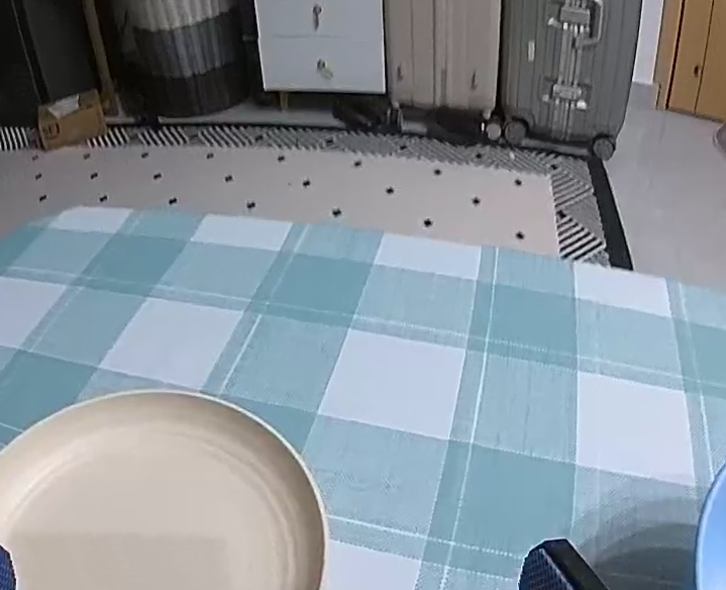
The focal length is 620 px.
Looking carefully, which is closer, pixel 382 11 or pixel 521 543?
pixel 521 543

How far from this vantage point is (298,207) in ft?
4.520

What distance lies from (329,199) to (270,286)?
990 mm

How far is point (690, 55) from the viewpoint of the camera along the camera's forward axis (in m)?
1.815

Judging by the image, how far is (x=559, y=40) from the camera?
4.683 feet

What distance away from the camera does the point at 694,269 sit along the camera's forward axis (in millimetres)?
1230

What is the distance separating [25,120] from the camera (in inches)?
73.00

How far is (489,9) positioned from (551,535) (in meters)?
1.448

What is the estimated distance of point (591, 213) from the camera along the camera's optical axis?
1373 mm

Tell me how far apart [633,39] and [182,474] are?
153.8 centimetres

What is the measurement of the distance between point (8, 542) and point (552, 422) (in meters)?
0.314

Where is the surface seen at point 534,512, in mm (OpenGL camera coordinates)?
(92, -109, -298)

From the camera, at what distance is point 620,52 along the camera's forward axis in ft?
4.616

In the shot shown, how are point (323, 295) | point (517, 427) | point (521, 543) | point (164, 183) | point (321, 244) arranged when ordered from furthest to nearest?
point (164, 183)
point (321, 244)
point (323, 295)
point (517, 427)
point (521, 543)

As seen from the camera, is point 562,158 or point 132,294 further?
point 562,158

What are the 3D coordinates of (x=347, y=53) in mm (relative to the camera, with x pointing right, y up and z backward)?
(-24, 664, -1607)

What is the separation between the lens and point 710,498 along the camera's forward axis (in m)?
0.205

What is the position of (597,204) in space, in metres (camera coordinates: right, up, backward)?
(0.565, 0.225, -1.404)

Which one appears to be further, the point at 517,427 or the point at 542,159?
the point at 542,159

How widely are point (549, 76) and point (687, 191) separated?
1.562 feet

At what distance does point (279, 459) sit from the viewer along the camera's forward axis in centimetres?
29.8

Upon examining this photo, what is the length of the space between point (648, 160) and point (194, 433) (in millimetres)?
1682

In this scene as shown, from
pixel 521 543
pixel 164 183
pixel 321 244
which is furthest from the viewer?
pixel 164 183
